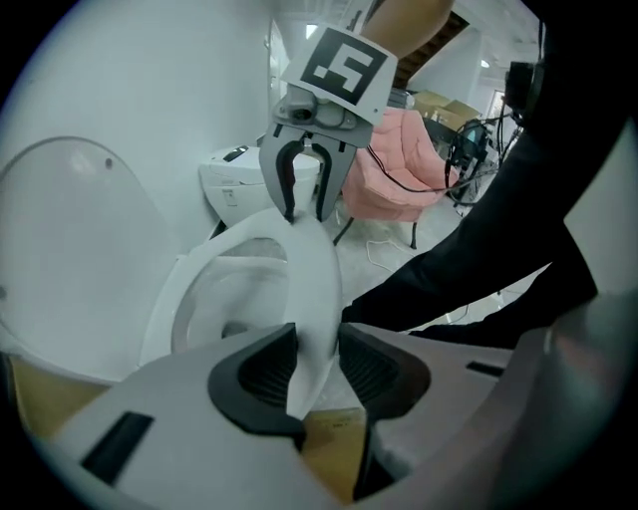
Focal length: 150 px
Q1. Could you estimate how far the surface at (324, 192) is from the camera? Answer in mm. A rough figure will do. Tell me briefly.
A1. The depth at the surface at (324, 192) is 166 millimetres.

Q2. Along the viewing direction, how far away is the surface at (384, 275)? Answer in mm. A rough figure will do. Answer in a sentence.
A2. Seen from the camera, the surface at (384, 275) lies at a depth of 1213 millimetres.

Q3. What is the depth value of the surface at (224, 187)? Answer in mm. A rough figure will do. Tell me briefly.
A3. The surface at (224, 187) is at a depth of 720 millimetres.

